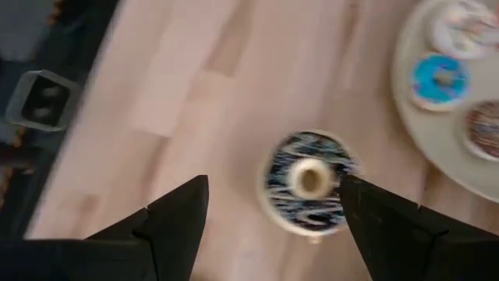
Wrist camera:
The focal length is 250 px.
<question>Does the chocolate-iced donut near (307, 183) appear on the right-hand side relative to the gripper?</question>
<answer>Yep</answer>
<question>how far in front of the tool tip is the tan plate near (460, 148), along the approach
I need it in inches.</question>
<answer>The tan plate near (460, 148) is 4.0 in ahead.</answer>
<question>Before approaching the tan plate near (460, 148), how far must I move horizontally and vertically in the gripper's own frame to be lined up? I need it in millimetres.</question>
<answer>The alignment correction needed for the tan plate near (460, 148) in the gripper's own frame is 164 mm right and 25 mm down.</answer>
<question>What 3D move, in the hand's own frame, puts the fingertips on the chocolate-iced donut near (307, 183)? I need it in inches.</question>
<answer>Move the gripper 1.2 in right, 1.7 in down and 2.9 in forward.</answer>
